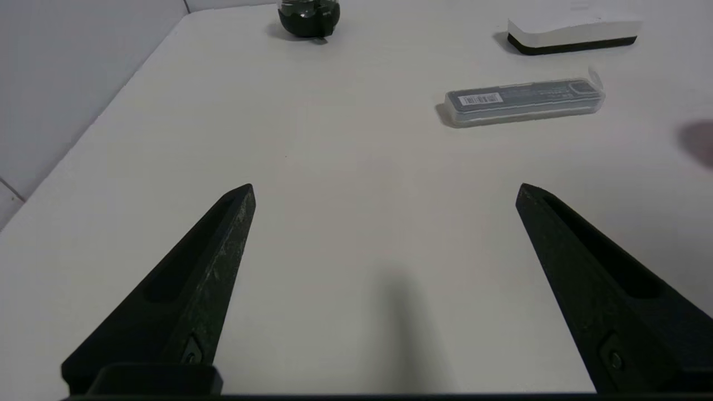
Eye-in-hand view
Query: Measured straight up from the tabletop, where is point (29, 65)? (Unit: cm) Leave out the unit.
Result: 6.6
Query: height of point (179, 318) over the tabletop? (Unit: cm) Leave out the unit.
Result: 11.7
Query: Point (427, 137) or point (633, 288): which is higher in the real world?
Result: point (633, 288)
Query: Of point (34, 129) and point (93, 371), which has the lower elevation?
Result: point (34, 129)
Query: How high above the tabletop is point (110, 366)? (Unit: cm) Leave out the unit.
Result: 12.2
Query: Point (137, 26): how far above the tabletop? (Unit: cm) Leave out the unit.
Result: 3.2
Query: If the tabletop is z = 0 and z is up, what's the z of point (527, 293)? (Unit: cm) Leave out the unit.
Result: 0.0
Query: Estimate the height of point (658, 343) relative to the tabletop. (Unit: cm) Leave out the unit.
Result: 11.2
